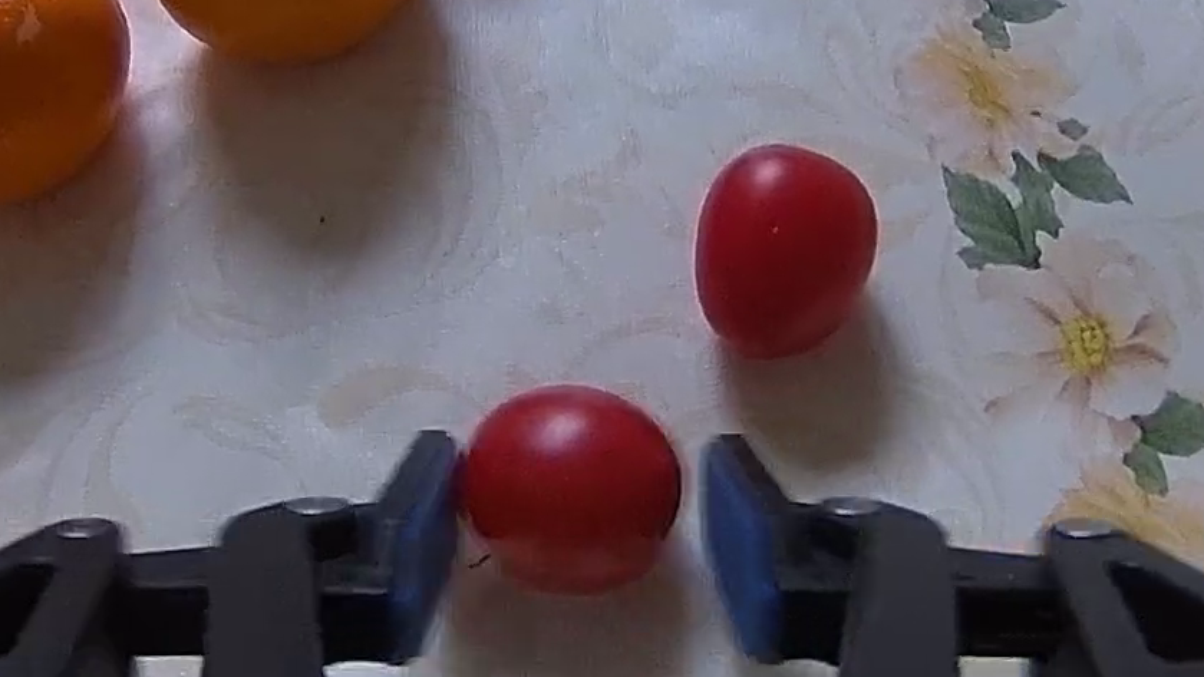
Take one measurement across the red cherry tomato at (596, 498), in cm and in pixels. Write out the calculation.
Physical size ~ 2.8 cm
Edge pixels: (466, 455), (673, 524)
Size in pixels = sqrt((673 - 466)**2 + (524 - 455)**2) = 218 px
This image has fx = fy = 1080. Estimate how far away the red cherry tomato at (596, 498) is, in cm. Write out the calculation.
Distance from the camera = focal length * physical size / size in pixels = 1080 * 2.8 / 218 = 13.9 cm
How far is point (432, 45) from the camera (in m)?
0.217
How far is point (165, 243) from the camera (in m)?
0.195
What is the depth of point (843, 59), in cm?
20.9
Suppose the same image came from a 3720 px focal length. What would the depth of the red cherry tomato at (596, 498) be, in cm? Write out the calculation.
Distance from the camera = focal length * physical size / size in pixels = 3720 * 2.8 / 218 = 47.8 cm
